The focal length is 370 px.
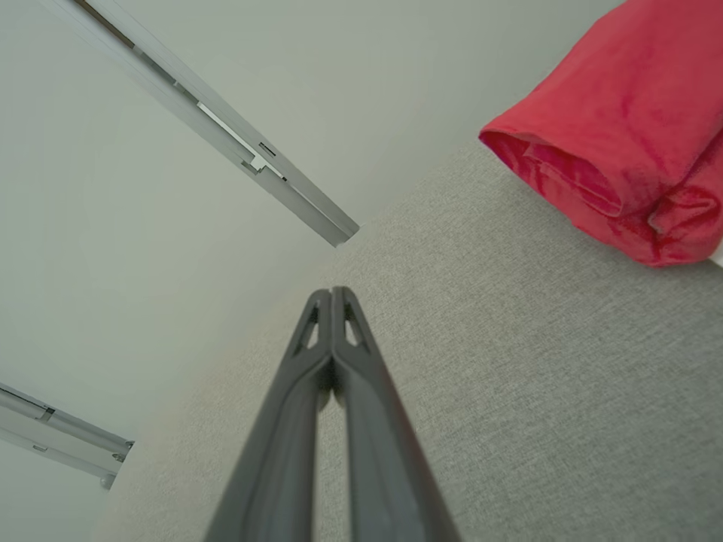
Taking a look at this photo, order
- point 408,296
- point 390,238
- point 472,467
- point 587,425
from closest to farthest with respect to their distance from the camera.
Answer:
point 587,425
point 472,467
point 408,296
point 390,238

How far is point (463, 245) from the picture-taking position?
0.30 m

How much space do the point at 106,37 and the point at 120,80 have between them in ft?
0.23

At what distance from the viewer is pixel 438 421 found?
0.22 m

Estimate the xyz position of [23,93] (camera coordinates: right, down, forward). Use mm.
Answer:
(-619, -328, 594)

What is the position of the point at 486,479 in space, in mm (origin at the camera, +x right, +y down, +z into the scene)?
(60, 101, 186)

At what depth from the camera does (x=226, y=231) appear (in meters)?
0.78

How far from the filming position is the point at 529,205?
27.4cm

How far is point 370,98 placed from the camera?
663 millimetres

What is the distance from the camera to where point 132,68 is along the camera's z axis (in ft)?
1.96

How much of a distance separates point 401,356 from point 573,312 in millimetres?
110

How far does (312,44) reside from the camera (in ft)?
1.99

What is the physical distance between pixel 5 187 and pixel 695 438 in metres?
1.04

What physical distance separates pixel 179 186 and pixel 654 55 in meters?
0.74

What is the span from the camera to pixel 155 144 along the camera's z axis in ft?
2.20

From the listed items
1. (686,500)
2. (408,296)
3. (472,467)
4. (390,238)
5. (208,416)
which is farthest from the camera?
(208,416)

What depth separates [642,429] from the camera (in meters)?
0.16

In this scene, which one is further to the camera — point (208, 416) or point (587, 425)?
point (208, 416)

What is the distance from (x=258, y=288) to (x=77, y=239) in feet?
1.38

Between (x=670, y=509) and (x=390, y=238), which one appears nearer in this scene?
(x=670, y=509)

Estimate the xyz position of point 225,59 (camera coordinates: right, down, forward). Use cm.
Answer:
(-23.1, -36.2, 60.3)

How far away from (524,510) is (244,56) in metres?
0.69
